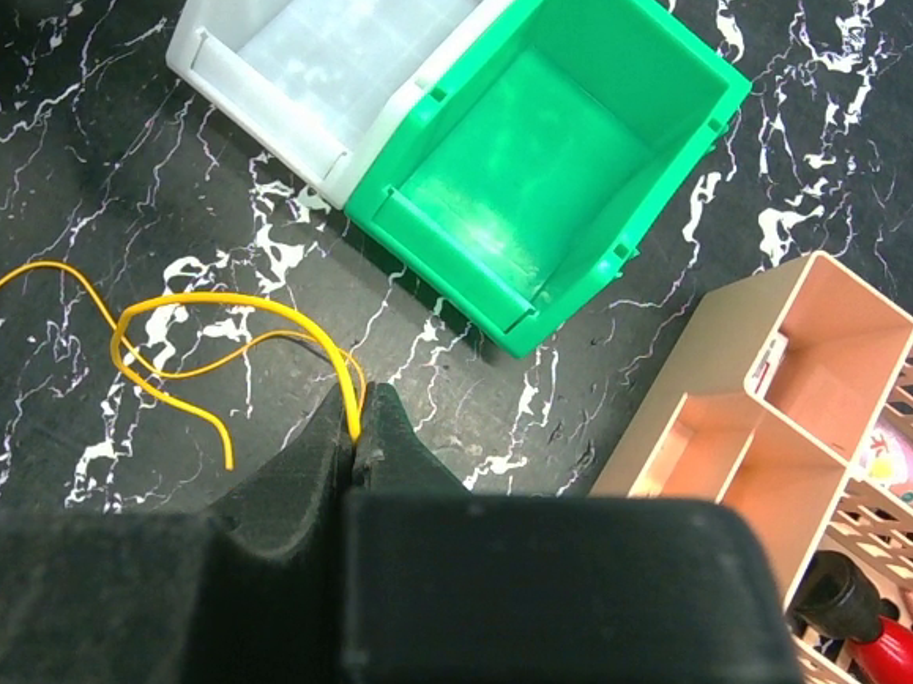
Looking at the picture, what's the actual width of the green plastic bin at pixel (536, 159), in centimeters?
Maybe 12.1 cm.
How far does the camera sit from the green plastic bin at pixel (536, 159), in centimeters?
40.6 cm, roughly.
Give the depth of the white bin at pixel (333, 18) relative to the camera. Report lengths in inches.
The camera is 15.8 in from the white bin at pixel (333, 18).
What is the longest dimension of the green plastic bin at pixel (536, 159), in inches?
Roughly 7.2 in at its longest.
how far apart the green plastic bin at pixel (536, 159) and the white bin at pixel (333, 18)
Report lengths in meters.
Around 0.146 m.
